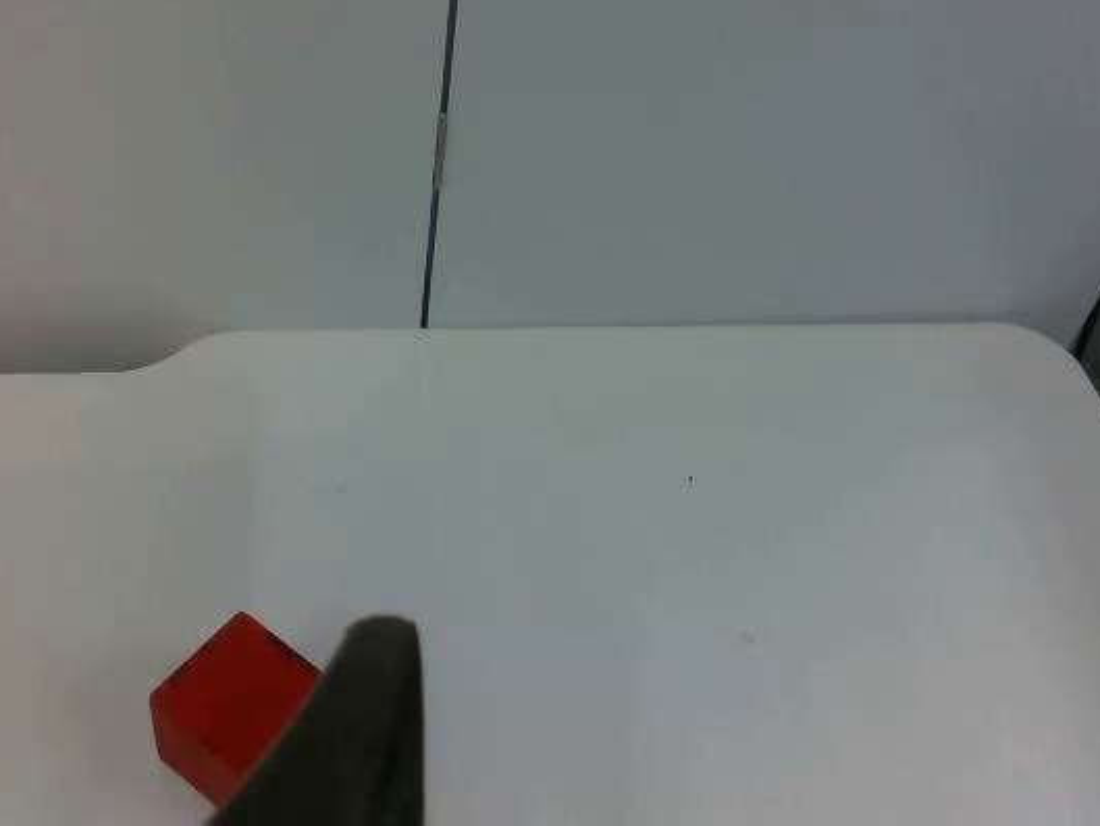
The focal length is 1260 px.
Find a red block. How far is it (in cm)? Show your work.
Position in the image: (227, 702)
Edges: (173, 768), (277, 638)
Size in the image = √((277 − 173)² + (768 − 638)²) = 166 px
Real size ≈ 6.4 cm
Distance = focal length × real size ÷ size in the image = 1260 × 6.4 ÷ 166 = 48.6 cm
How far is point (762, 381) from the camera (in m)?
0.706
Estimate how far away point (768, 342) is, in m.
0.728
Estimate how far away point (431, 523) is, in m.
0.610
